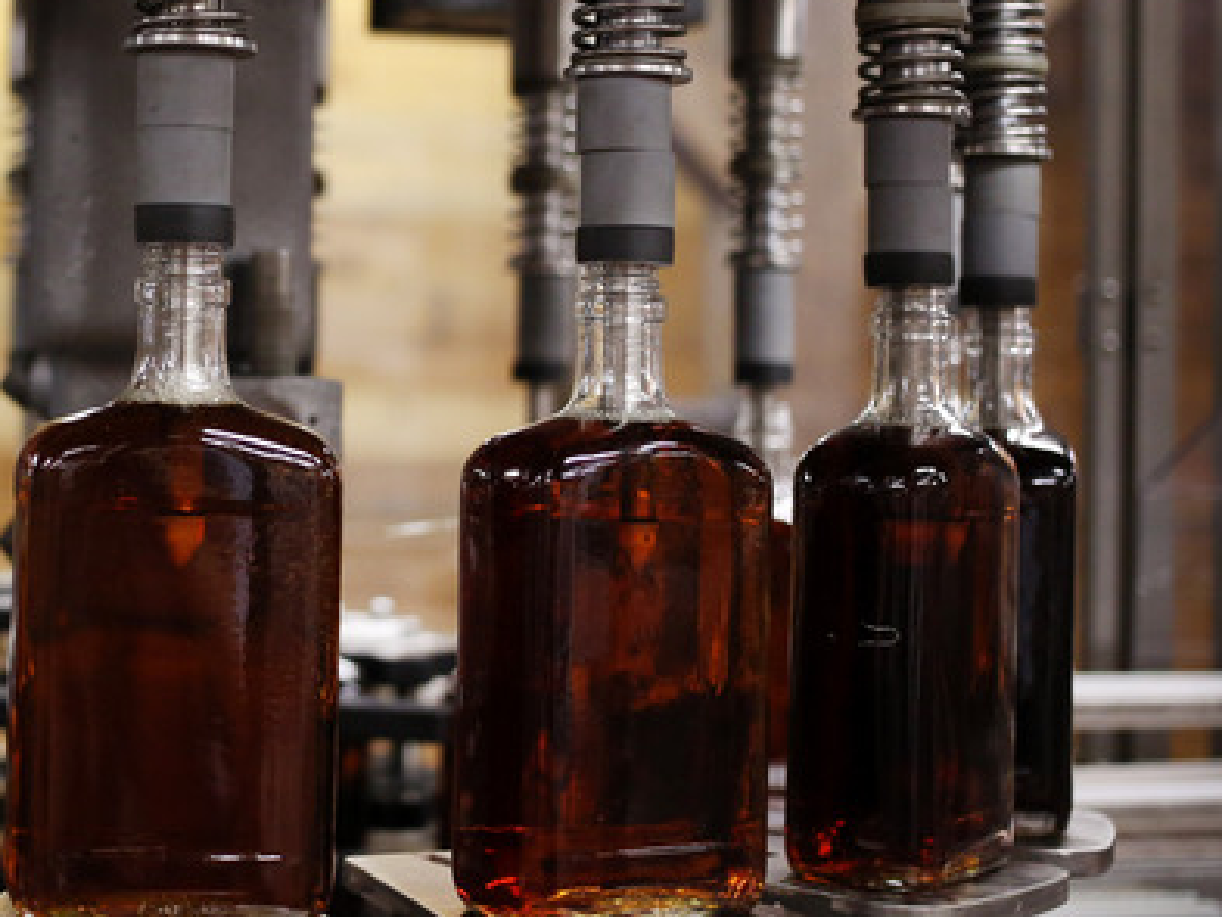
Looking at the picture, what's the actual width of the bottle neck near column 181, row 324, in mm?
29
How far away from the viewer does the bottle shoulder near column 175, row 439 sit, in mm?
1111
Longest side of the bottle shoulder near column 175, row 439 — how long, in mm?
94
